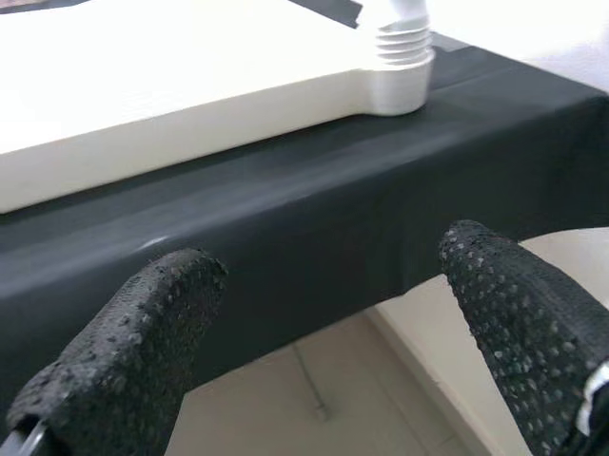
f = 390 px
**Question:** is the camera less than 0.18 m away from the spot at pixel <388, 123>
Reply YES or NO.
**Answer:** NO

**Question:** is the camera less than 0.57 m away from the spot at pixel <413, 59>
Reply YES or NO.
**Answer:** YES

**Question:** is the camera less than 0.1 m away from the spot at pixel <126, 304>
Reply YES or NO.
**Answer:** YES

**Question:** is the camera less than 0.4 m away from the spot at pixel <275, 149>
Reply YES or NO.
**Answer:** YES

